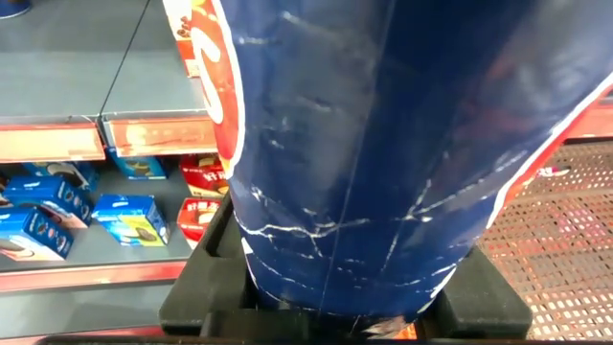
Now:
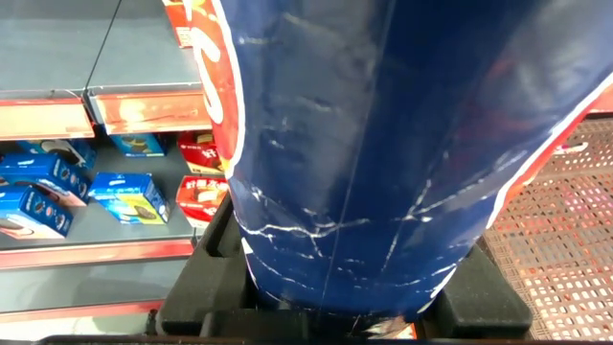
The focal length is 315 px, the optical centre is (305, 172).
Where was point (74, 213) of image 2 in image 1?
[75, 235]
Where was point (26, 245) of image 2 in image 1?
[25, 267]
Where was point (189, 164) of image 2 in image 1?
[190, 187]
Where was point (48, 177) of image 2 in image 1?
[52, 199]
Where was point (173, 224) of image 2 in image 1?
[173, 246]
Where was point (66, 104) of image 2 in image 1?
[80, 129]
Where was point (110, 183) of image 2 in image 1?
[113, 205]
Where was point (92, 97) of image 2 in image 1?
[106, 122]
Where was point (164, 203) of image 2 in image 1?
[165, 225]
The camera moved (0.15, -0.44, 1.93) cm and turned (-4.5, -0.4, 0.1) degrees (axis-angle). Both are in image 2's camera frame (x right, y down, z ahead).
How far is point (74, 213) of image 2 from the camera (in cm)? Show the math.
Match in image 1: (75, 235)
Lens distortion: small
Without the rotation = (75, 235) rotated by (4.5, 0.4, -0.1) degrees = (81, 210)
Parallax in x = 81 - 74 = 7 px, too small to triangulate
Depth ≈ 64.8 cm
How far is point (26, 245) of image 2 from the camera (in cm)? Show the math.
Match in image 1: (25, 267)
Lens distortion: small
Without the rotation = (25, 267) rotated by (4.5, 0.4, -0.1) degrees = (35, 241)
Parallax in x = 35 - 26 = 9 px, too small to triangulate
Depth ≈ 60.5 cm
